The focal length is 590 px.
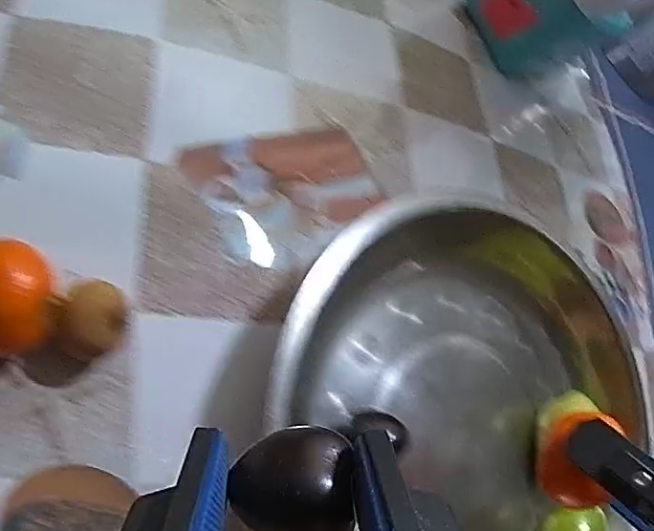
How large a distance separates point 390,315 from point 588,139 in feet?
0.840

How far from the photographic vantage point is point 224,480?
0.109 m

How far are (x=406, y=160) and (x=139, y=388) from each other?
17.4cm

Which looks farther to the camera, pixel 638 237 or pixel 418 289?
pixel 638 237

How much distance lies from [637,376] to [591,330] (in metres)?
0.040

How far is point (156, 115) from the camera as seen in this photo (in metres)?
0.230

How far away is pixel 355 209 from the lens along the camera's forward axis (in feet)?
0.878

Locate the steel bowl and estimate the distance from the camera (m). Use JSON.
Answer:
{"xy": [321, 286], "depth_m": 0.208}

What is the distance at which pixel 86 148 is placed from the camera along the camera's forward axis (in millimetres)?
211

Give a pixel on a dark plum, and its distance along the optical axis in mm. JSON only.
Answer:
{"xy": [293, 498], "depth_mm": 111}

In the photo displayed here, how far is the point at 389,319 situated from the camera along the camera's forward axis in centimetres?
25.9

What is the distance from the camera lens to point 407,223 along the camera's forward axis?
0.243 metres

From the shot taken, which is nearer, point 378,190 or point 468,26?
point 378,190

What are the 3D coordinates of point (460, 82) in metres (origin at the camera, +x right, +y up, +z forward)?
(0.083, 0.112, 0.343)

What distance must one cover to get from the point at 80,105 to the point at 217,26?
83 millimetres

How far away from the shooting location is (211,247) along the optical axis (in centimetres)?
22.6

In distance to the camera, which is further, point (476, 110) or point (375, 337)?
point (476, 110)

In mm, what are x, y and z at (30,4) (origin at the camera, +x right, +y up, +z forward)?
(-126, 116, 214)

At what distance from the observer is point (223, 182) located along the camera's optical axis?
0.776 ft
